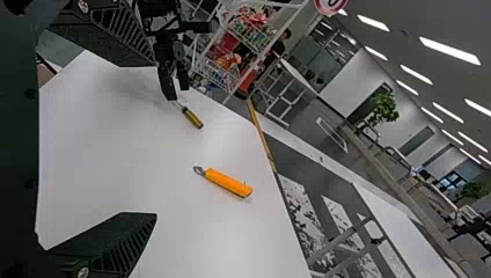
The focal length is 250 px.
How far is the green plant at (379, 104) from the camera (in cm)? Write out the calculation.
True size ≈ 81.9 cm
Edges: (376, 94), (384, 121)
Apparent size = sqrt((384 - 376)^2 + (121 - 94)^2) = 28 px
Distance = focal length * true size / apparent size = 250 * 81.9 / 28 = 731.2 cm
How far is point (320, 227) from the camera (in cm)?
234.9
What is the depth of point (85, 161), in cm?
39.3
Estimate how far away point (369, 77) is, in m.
7.162
